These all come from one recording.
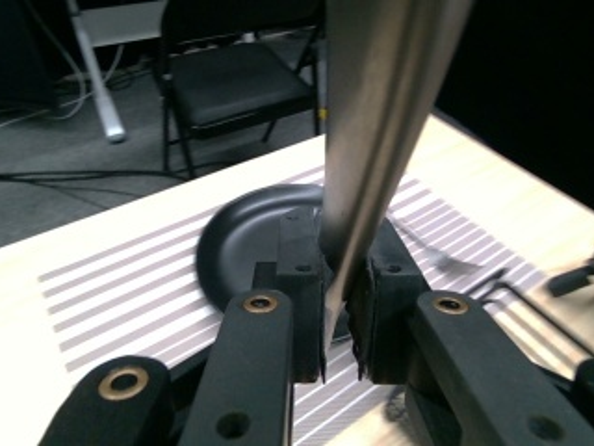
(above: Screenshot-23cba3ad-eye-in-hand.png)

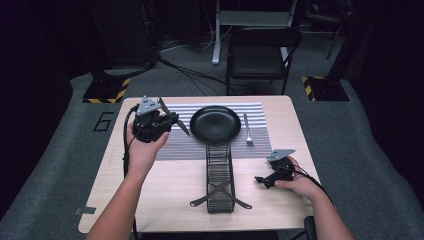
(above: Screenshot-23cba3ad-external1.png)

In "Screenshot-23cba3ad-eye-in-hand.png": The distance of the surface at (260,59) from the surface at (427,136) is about 80.2 centimetres.
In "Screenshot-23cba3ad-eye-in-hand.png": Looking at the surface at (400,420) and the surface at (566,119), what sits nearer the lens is the surface at (400,420).
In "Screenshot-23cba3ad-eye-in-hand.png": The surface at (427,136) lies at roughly 60.8 centimetres from the camera.
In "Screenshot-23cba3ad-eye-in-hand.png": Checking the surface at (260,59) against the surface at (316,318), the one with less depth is the surface at (316,318).
